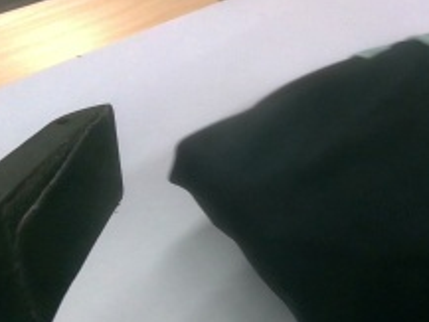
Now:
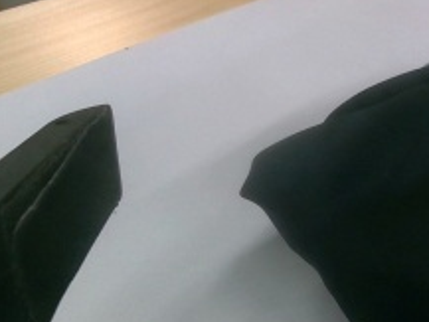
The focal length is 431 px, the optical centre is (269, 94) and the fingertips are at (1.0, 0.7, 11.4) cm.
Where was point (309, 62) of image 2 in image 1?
[254, 61]
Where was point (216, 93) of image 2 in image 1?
[165, 93]
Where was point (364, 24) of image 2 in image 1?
[307, 24]
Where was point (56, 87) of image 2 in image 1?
[10, 95]
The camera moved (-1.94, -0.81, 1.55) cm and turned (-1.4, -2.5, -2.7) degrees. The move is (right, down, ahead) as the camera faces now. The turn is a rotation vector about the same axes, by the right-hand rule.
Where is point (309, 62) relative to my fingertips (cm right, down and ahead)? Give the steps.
In image 1: (254, 61)
Lens distortion: small
Without the rotation = (254, 61) rotated by (1.4, 2.5, 2.7) degrees = (275, 50)
Parallax in x = 275 - 309 = -34 px
Pixels from centre = 275 - 269 = 6 px
Depth = (focal length * move right - pixels from centre * move ahead) / parallax = (431 * (-1.94) - 6 * 1.55) / (-34) = (-836.14 - 9.3) / (-34) = -845.44 / (-34) = 24.9 cm
Right of the camera = (x - centre x) * depth / focal length = (309 - 269) * 24.9 / 431 = 2.3 cm
Down from the camera = (y - centre y) * depth / focal length = (62 - 94) * 24.9 / 431 = -1.8 cm
From the fingertips = (right, down, depth) - fingertips = (2.3, -1.8, 24.9) - (1.0, 0.7, 11.4) = (1.3, -2.5, 13.5) cm
If I closed now, would that point be between the fingertips? no
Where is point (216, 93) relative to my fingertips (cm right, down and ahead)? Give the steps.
In image 1: (165, 93)
Lens distortion: small
Without the rotation = (165, 93) rotated by (1.4, 2.5, 2.7) degrees = (185, 78)
Parallax in x = 185 - 216 = -31 px
Pixels from centre = 185 - 269 = -84 px
Depth = (focal length * move right - pixels from centre * move ahead) / parallax = (431 * (-1.94) - (-84) * 1.55) / (-31) = (-836.14 - (-130.2)) / (-31) = -705.94 / (-31) = 22.8 cm
Right of the camera = (x - centre x) * depth / focal length = (216 - 269) * 22.8 / 431 = -2.8 cm
Down from the camera = (y - centre y) * depth / focal length = (93 - 94) * 22.8 / 431 = -0.1 cm
From the fingertips = (right, down, depth) - fingertips = (-2.8, -0.1, 22.8) - (1.0, 0.7, 11.4) = (-3.8, -0.8, 11.4) cm
If I closed now, would that point be between the fingertips? no
